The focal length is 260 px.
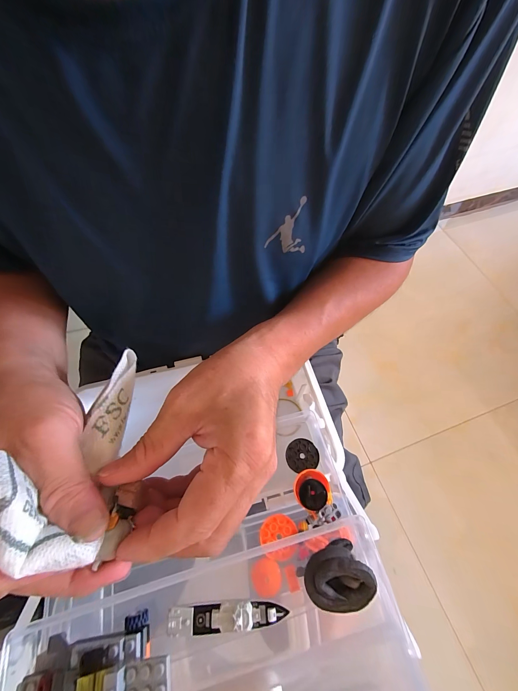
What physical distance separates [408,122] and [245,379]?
19.3cm

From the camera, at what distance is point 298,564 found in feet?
0.693

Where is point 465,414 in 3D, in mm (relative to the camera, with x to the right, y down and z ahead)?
(689, 232, 879)

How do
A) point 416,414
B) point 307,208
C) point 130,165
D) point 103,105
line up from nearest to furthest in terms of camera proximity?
point 103,105 → point 130,165 → point 307,208 → point 416,414

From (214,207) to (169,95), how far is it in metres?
0.055

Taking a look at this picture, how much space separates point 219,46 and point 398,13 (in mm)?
88

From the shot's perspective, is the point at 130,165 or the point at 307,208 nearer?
the point at 130,165

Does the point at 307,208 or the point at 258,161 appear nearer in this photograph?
the point at 258,161

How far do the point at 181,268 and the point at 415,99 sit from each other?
7.24 inches

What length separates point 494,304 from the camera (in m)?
1.061

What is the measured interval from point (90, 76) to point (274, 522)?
0.307 m

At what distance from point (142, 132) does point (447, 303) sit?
125.6cm

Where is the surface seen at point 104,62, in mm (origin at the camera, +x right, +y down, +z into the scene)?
(-70, -129, 121)

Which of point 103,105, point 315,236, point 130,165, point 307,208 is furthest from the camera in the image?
point 315,236

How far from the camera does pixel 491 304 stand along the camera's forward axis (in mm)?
1066

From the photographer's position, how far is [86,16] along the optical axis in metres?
0.111

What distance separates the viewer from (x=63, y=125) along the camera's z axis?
0.133 m

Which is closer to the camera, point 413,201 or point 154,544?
point 154,544

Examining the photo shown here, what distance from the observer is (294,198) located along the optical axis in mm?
183

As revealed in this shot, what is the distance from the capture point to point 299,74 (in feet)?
0.437

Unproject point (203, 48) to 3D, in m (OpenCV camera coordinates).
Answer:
(-0.025, -0.135, 0.120)

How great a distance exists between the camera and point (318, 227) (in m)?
0.209

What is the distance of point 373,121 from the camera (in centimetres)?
15.9
